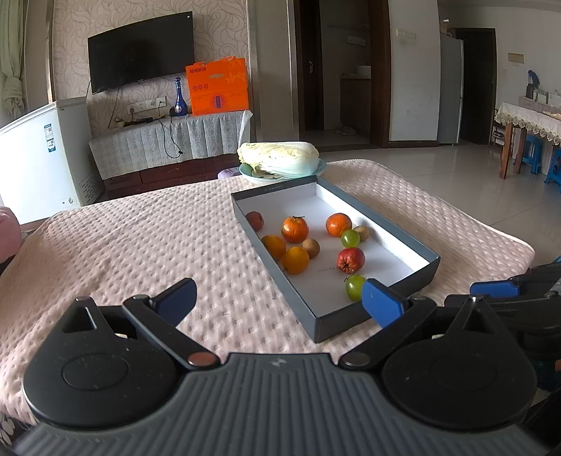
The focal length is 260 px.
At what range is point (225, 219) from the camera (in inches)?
18.27

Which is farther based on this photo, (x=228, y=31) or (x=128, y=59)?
(x=228, y=31)

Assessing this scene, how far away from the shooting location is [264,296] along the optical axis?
0.972 ft

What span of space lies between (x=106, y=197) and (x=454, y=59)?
412.1 cm

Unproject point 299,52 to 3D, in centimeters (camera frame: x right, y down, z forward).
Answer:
(16.4, -147.3, 196.0)

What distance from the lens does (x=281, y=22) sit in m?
1.773

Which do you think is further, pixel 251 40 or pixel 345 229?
pixel 251 40

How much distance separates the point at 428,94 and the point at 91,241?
328.1 cm

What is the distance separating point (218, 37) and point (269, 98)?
71.2 centimetres

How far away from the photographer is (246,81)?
1.590 m

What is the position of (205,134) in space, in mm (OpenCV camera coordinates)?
(-527, -595, 1718)

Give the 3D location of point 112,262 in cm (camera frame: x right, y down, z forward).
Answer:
(-27.2, 7.0, 35.7)

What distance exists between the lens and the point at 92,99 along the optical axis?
1.639 meters

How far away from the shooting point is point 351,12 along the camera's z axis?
2775 mm

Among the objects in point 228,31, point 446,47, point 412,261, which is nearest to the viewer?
point 412,261

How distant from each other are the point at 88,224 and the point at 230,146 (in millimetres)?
1450

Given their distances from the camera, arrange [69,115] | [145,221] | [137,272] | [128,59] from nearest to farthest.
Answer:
[137,272]
[145,221]
[69,115]
[128,59]

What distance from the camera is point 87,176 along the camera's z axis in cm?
159.5

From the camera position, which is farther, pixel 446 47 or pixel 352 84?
pixel 352 84

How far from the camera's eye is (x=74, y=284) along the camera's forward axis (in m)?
0.306

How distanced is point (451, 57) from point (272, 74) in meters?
2.393

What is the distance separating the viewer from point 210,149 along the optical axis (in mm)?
1784

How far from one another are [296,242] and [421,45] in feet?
10.022
